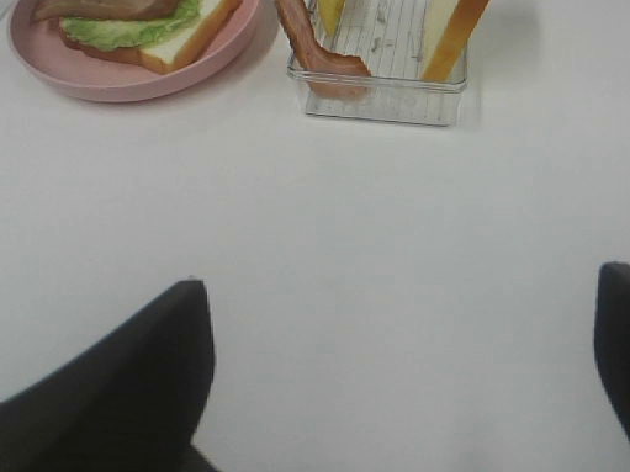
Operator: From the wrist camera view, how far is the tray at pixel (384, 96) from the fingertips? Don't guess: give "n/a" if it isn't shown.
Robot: 342 mm
